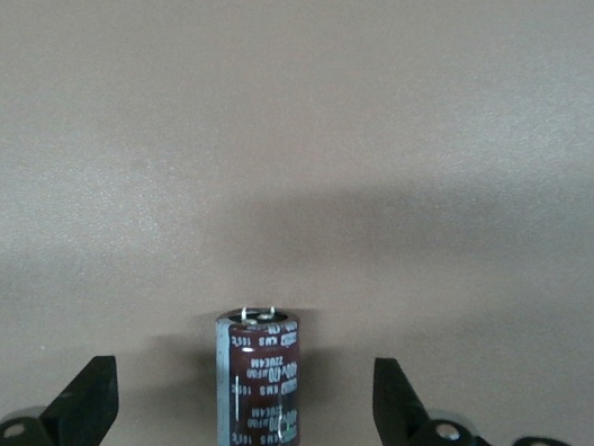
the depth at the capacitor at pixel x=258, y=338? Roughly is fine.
about 14 cm
